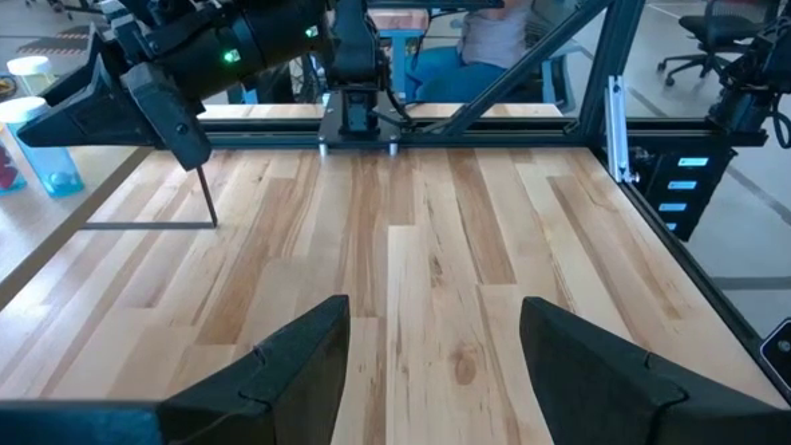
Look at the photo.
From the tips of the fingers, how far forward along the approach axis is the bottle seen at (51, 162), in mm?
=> 190 mm
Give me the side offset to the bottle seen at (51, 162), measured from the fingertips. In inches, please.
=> left: 9.7 in
